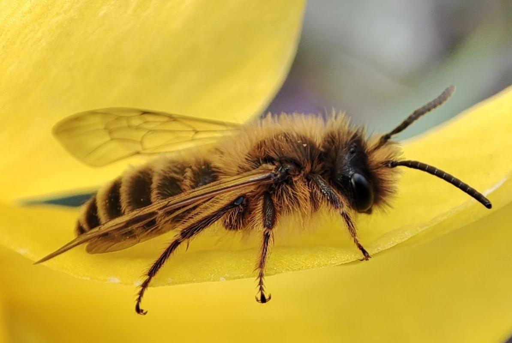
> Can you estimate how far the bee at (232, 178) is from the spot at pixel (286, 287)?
0.3 cm
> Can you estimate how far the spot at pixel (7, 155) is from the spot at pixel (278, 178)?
0.7 cm
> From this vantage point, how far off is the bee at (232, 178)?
2.6 cm
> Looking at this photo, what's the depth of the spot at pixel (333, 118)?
2.9 cm
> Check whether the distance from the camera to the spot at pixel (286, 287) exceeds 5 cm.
no
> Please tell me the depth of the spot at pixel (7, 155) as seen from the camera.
2.7 cm
